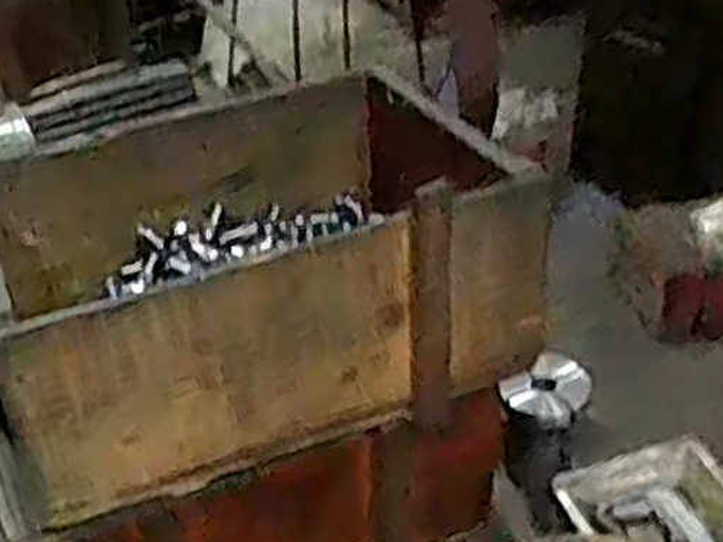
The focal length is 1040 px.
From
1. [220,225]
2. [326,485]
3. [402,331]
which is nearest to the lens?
[402,331]

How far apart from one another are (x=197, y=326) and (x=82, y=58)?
0.738 meters

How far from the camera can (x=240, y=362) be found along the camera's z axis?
622 mm

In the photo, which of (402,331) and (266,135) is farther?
(266,135)

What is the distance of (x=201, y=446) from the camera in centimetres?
63.6

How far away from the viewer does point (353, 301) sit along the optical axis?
0.637 metres

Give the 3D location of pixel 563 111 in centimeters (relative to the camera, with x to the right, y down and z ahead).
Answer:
(49.9, -39.8, 271.6)

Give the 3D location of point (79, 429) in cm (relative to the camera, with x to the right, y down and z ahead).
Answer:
(-16.5, 9.2, 58.7)

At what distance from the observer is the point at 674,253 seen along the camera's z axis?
7.528 feet

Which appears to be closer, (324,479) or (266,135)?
(324,479)

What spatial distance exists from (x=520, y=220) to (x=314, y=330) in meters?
0.142

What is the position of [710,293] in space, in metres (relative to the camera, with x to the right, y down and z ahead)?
(0.725, 0.051, 2.273)

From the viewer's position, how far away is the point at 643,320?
2.380m

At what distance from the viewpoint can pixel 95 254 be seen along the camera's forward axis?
2.577 ft

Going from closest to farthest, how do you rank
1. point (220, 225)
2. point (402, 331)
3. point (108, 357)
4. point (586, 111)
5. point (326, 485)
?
point (108, 357) → point (402, 331) → point (326, 485) → point (220, 225) → point (586, 111)

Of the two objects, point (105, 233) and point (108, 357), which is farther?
point (105, 233)

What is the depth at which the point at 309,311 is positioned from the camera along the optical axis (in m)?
0.630

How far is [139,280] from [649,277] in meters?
1.757

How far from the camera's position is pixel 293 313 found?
626 mm

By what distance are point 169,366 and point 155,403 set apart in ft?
0.086

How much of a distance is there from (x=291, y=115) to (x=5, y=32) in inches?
22.33

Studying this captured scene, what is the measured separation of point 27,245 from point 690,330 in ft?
5.970

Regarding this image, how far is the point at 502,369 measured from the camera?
0.723 m
